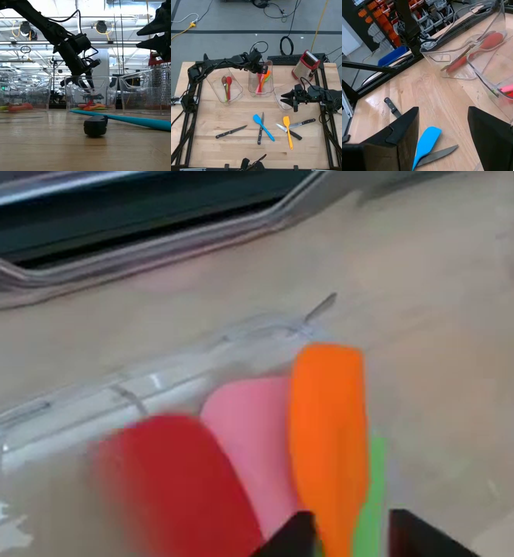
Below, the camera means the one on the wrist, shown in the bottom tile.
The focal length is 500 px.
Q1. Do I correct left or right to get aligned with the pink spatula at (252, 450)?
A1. left

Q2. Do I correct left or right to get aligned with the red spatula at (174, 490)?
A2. left

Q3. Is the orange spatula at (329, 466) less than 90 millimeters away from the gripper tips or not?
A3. yes

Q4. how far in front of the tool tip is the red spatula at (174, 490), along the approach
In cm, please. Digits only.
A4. 5.2

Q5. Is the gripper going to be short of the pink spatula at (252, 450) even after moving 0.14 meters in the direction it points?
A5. no

